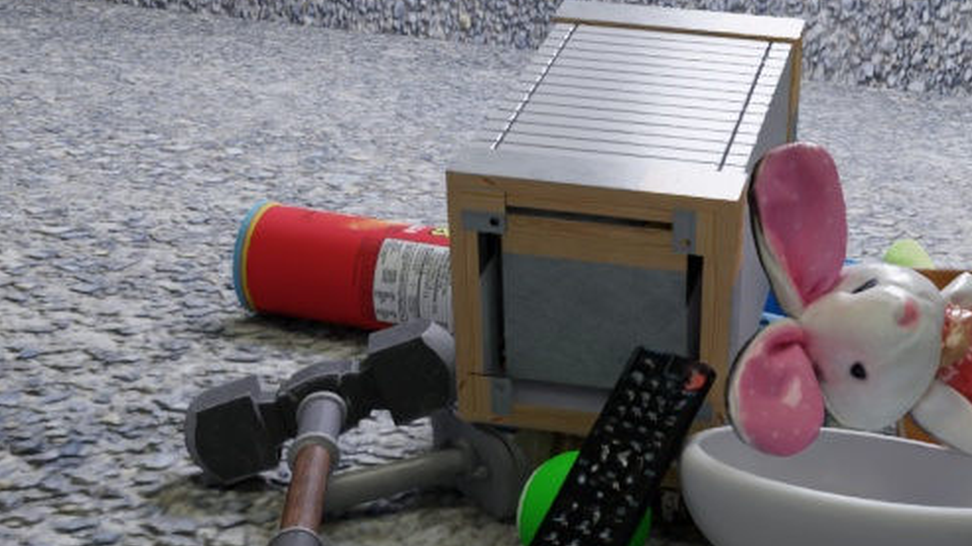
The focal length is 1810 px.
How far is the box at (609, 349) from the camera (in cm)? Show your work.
Edge pixels: (458, 344), (743, 344)
Actual size ≈ 17.6 cm
Size in the image = 743 − 458 = 285 px
Depth = focal length × actual size / size in the image = 1810 × 17.6 / 285 = 111.8 cm
